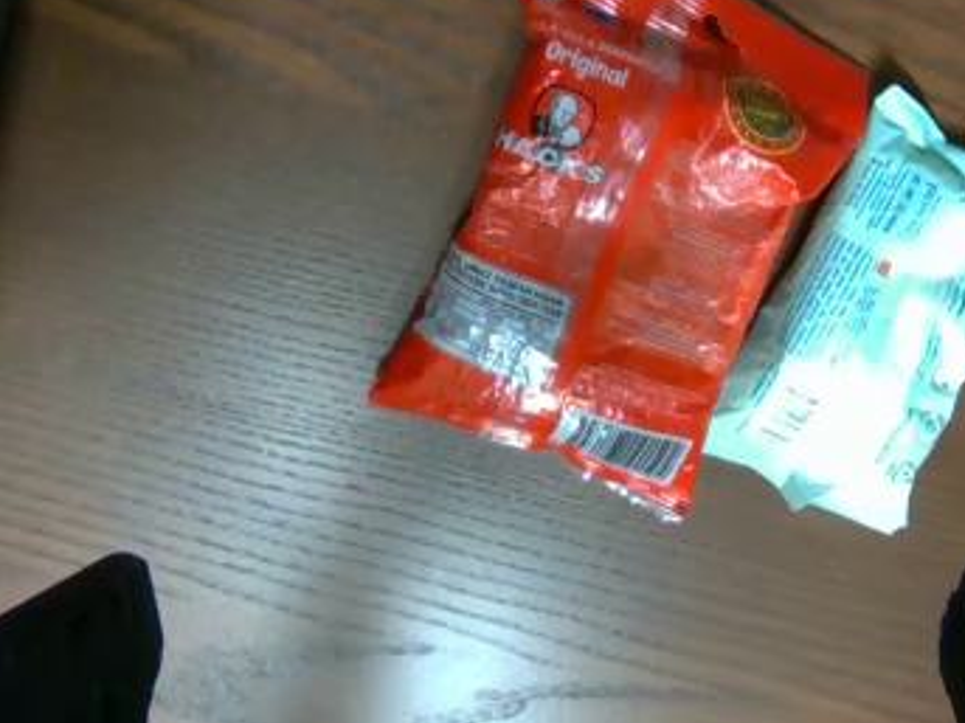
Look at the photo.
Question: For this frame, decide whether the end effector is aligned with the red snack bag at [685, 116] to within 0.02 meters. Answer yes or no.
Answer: no

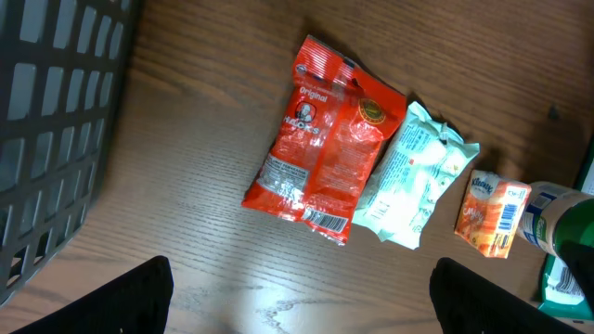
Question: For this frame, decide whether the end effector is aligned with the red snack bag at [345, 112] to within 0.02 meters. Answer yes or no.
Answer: no

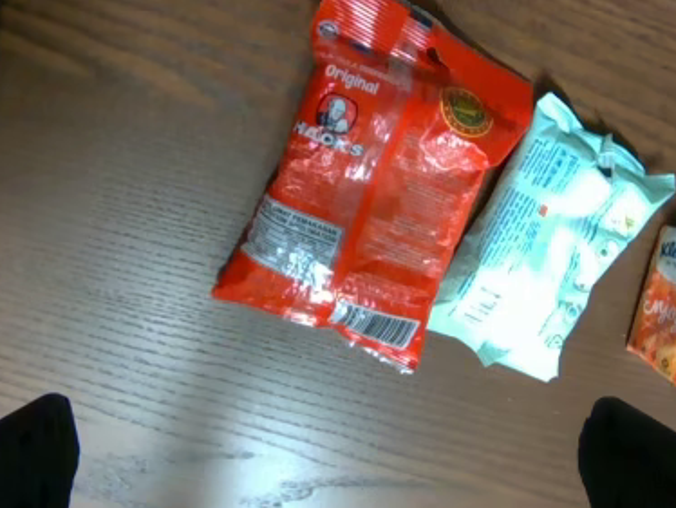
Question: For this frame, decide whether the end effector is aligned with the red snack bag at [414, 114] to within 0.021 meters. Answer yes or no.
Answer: no

